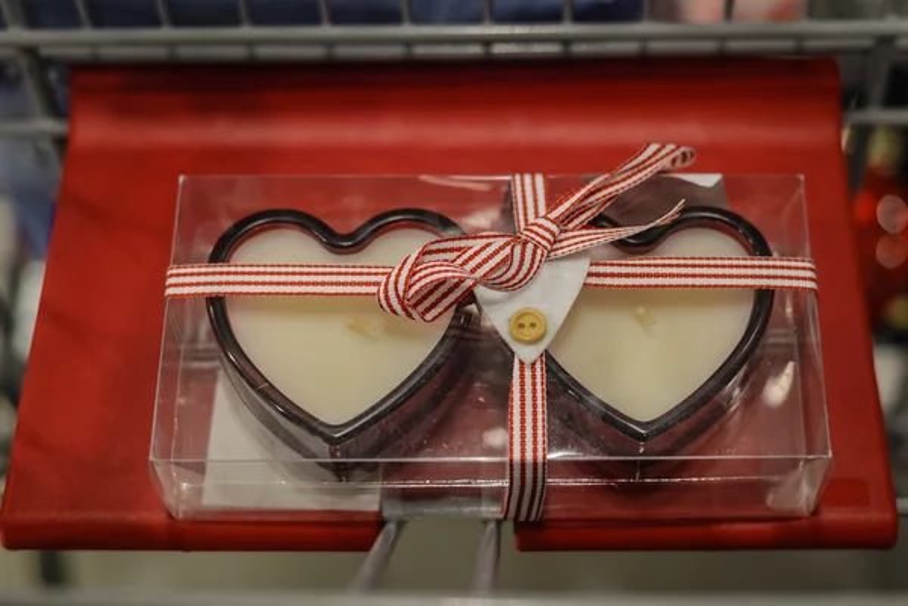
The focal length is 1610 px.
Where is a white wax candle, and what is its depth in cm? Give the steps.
Position in the image: (330, 329)
Opposite edges: (230, 259), (409, 373)
Size in the image = √((409 - 230)² + (373 - 259)²) = 212 px
Physical size ≈ 5.7 cm
Distance from the camera = focal length × physical size / size in the image = 1610 × 5.7 / 212 = 43.3 cm
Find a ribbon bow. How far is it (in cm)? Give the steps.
Position in the image: (524, 247)
Opposite edges: (382, 308), (693, 156)
Size in the image = √((693 - 382)² + (308 - 156)²) = 346 px
Physical size ≈ 9.1 cm
Distance from the camera = focal length × physical size / size in the image = 1610 × 9.1 / 346 = 42.3 cm
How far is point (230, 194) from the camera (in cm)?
46.3
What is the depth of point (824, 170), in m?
0.472
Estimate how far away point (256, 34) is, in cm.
46.1
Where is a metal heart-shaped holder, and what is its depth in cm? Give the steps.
Position in the image: (376, 415)
Opposite edges: (279, 209), (385, 455)
Size in the image = √((385 - 279)² + (455 - 209)²) = 268 px
Physical size ≈ 7.1 cm
Distance from the camera = focal length × physical size / size in the image = 1610 × 7.1 / 268 = 42.7 cm
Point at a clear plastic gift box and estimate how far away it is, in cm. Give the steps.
Position in the image: (453, 374)
Opposite edges: (162, 362), (822, 374)
Size in the image = √((822 - 162)² + (374 - 362)²) = 660 px
Physical size ≈ 17.8 cm
Distance from the camera = focal length × physical size / size in the image = 1610 × 17.8 / 660 = 43.4 cm
